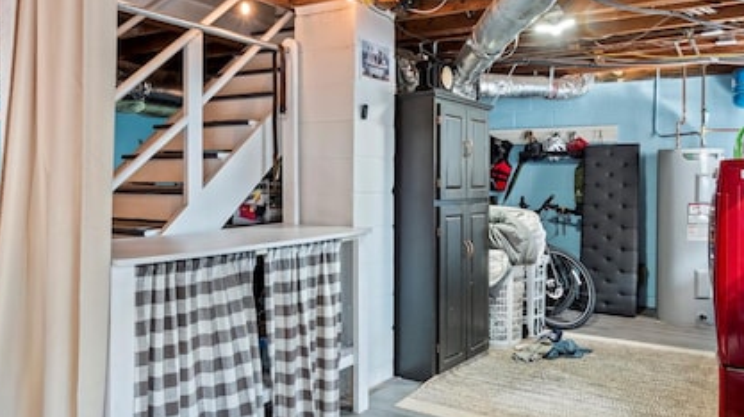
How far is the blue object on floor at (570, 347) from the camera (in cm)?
486.3
